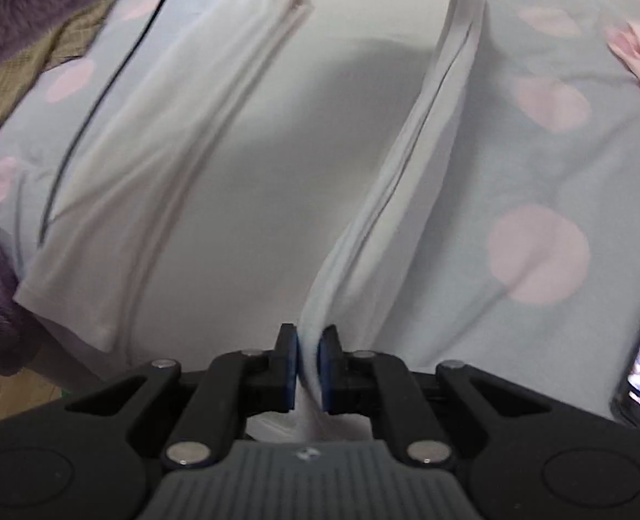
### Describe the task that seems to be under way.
The gripper seems to be folding or arranging a white cloth or garment on a bed.

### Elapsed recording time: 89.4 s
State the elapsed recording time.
89.4 seconds.

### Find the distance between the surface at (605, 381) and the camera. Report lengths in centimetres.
The picture puts the surface at (605, 381) at a depth of 19.8 cm.

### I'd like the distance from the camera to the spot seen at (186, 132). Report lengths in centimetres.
The spot seen at (186, 132) is at a depth of 31.1 cm.

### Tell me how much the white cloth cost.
Can't tell from the photo.

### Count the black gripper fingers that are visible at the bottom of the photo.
There are two gripper fingers.

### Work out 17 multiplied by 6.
17 multiplied by 6 is 102.

